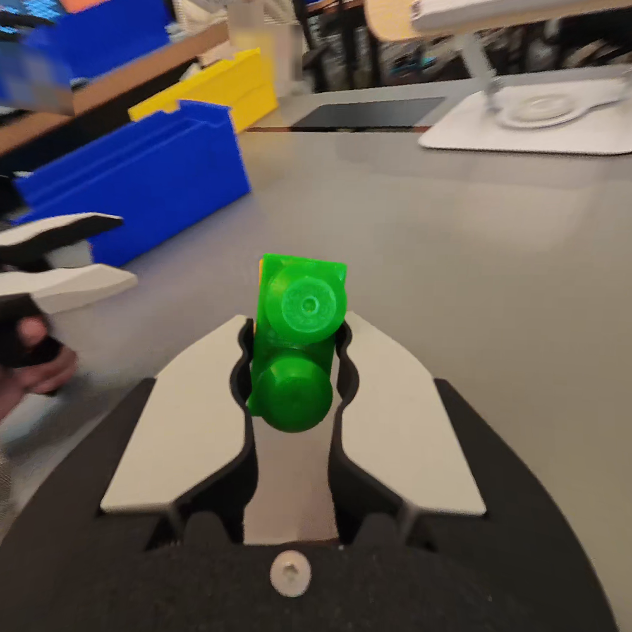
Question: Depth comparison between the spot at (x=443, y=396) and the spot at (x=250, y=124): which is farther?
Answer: The spot at (x=250, y=124).

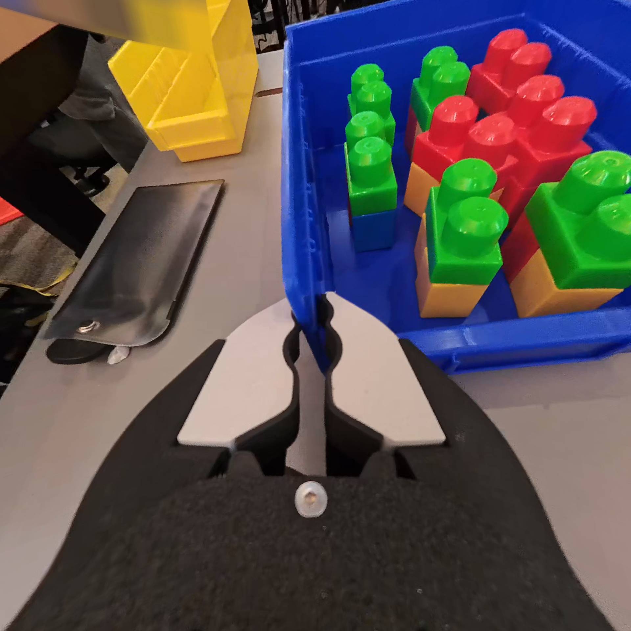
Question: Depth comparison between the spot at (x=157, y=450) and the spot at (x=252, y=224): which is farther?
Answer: The spot at (x=252, y=224).

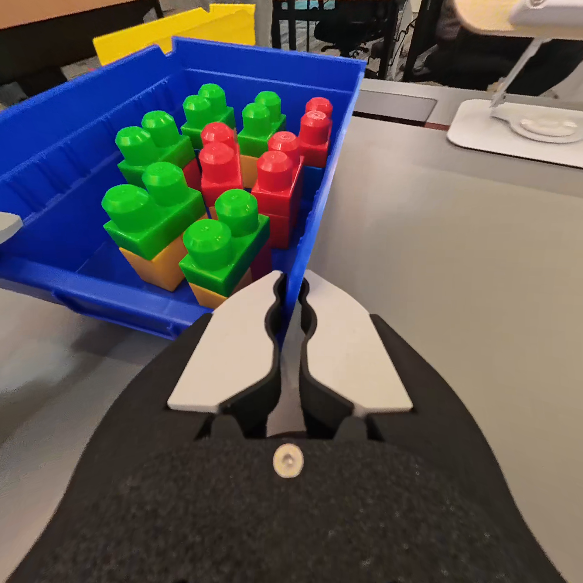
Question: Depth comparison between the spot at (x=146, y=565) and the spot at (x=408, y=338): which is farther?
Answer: The spot at (x=408, y=338).

